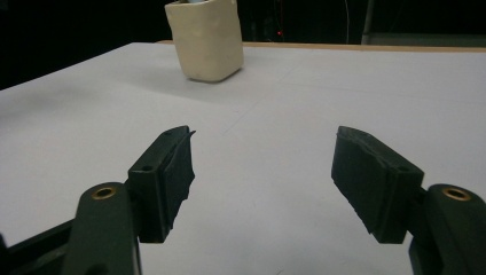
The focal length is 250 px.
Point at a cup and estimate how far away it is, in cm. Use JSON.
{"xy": [204, 39], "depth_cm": 32.4}
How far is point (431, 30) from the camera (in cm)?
138.0
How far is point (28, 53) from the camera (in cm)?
92.0
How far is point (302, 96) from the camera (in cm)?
29.7
